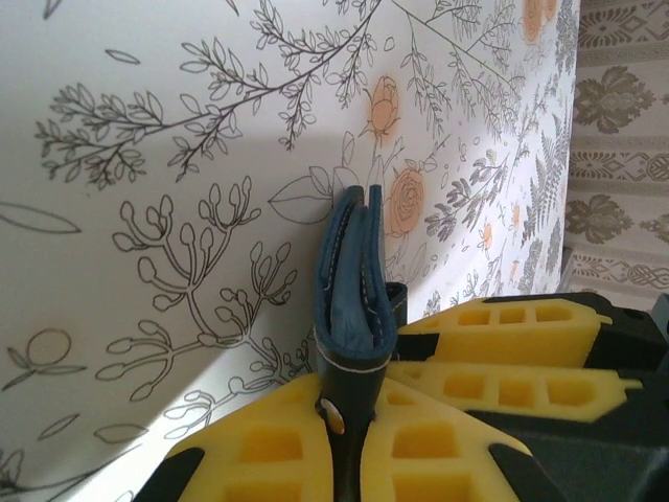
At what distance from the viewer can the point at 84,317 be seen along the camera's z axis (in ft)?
0.249

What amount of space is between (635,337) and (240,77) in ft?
0.399

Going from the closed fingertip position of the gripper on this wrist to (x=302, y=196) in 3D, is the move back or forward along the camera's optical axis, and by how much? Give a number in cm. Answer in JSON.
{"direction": "forward", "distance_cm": 2.3}

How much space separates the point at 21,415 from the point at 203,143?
0.201 feet

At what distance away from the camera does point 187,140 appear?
0.283 feet

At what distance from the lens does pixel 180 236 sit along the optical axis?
89 millimetres

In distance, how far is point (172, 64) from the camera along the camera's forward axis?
3.19 inches

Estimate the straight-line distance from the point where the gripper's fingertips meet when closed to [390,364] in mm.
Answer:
27

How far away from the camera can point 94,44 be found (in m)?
0.070

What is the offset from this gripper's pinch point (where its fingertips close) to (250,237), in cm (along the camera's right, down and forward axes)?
(-2.4, -3.8, 1.1)

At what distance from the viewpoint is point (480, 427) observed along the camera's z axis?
67mm

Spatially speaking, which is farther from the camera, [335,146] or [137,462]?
[335,146]

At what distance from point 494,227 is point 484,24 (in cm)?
11.6

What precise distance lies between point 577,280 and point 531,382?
525 mm

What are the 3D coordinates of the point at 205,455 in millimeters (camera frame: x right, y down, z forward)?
(-20, 30, 60)

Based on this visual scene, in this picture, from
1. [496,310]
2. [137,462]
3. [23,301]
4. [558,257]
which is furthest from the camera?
[558,257]

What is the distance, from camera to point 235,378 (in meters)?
0.108

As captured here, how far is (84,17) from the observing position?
0.223 ft

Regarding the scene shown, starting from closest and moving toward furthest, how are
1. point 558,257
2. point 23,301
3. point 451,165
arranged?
point 23,301
point 451,165
point 558,257

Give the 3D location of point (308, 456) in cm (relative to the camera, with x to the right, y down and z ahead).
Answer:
(-0.4, 3.1, 6.1)

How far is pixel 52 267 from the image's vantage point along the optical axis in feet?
0.231

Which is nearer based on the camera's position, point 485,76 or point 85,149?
point 85,149

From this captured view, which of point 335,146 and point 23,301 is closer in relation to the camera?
point 23,301

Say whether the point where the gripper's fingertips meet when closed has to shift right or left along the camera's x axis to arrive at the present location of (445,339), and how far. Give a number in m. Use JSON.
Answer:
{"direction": "right", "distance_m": 0.032}

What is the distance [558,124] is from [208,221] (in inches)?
13.71

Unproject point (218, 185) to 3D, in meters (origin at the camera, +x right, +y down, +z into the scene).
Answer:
(-0.028, -0.015, 0.094)
